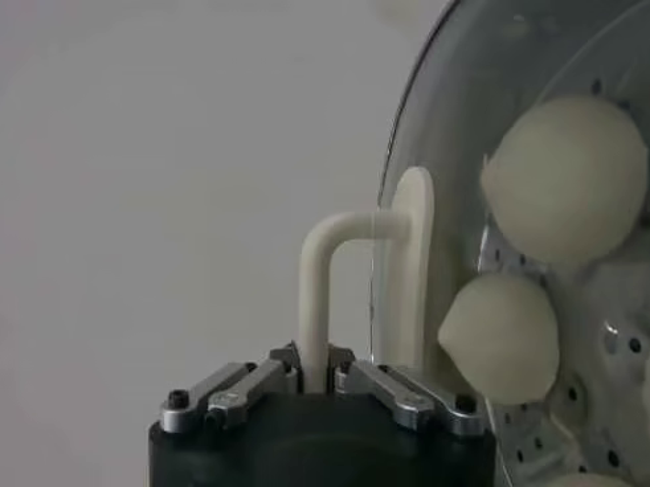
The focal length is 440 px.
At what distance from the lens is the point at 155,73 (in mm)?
515

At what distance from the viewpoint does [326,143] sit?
559 mm

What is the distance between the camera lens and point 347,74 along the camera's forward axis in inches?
21.55

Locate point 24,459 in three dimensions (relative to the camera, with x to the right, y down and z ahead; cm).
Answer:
(-40.4, 29.1, 55.0)

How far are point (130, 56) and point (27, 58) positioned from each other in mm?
127

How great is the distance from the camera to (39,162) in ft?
1.69

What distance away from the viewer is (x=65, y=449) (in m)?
0.56

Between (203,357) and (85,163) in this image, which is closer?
(85,163)

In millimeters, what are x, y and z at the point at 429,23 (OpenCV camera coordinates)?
(131, -278, 560)

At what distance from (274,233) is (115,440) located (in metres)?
0.35

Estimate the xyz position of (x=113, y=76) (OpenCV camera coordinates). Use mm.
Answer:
(-258, -204, 510)

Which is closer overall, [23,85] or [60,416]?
[23,85]

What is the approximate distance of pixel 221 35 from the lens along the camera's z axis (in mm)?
522

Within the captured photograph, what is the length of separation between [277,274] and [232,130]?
0.19 m

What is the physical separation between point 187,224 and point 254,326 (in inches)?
6.34

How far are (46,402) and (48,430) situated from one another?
0.04 m

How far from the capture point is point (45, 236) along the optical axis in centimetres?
52.7

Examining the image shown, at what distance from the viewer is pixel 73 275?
0.54 metres

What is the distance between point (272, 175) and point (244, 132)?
6.3cm

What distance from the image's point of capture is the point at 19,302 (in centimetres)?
53.1
